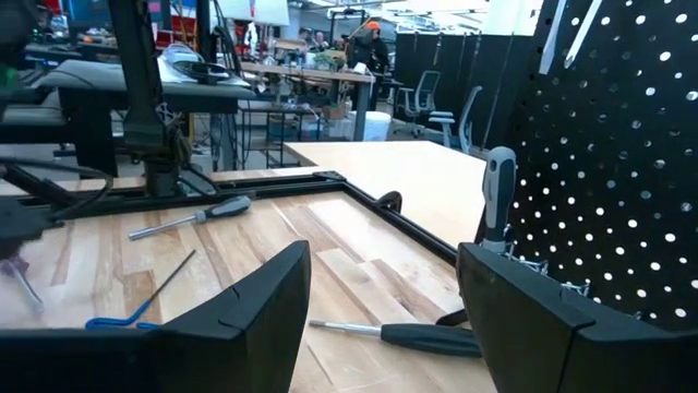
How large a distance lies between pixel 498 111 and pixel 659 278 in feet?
16.049

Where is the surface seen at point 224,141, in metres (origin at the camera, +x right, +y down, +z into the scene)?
(-1.057, -0.465, 2.869)

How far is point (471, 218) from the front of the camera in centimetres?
78.1

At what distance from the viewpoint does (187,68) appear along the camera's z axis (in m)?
1.038

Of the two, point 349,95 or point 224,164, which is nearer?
point 224,164

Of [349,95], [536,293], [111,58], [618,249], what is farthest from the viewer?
[349,95]

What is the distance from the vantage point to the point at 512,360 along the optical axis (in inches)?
3.02

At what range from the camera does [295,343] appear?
88 mm

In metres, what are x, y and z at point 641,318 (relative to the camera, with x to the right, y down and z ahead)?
(0.232, 0.097, 0.283)

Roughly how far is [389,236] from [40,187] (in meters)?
0.563

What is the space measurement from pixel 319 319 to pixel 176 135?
41.2 cm

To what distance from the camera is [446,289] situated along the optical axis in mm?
503

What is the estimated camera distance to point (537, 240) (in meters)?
0.359

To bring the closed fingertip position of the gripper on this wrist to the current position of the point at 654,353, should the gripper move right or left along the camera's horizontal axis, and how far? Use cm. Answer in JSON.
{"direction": "right", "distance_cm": 2.8}

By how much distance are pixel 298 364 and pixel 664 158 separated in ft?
1.188

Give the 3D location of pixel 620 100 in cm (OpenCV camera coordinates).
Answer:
(22.0, -8.1, 29.0)

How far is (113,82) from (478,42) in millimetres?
4917

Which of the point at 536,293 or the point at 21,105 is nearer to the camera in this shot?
the point at 536,293

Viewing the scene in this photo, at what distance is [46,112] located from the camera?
80.1 cm

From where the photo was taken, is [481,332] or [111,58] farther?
[111,58]

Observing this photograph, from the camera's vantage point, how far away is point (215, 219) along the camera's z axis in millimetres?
620

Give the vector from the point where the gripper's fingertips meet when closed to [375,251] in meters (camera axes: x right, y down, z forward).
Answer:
(0.025, 0.068, 0.472)

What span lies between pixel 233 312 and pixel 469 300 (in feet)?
0.206

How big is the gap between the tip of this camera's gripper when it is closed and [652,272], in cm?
28.8

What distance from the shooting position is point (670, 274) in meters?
0.270

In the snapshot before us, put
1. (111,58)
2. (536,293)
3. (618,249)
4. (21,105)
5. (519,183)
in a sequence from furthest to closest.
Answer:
(111,58), (21,105), (519,183), (618,249), (536,293)

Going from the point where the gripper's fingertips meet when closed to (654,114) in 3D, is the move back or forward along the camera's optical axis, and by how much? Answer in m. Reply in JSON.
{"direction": "forward", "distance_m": 0.163}
